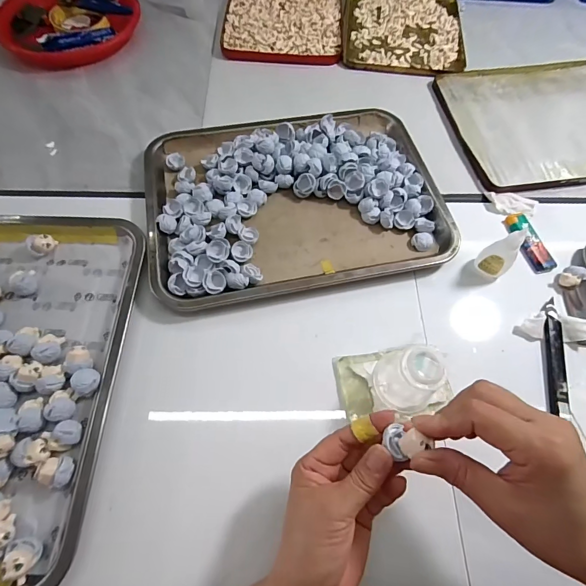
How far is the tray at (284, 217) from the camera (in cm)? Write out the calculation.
Opposite edges: (146, 253), (443, 199)
True size ≈ 37.4 cm
Apparent size = √((443 − 146)² + (253 − 199)²) = 302 px
Focal length ≈ 360 px
Distance = focal length × true size / apparent size = 360 × 37.4 / 302 = 44.6 cm
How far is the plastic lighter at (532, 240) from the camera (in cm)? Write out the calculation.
Opposite edges: (510, 214), (547, 272)
True size ≈ 8.4 cm
Apparent size = √((547 − 510)² + (272 − 214)²) = 69 px
Distance = focal length × true size / apparent size = 360 × 8.4 / 69 = 43.8 cm
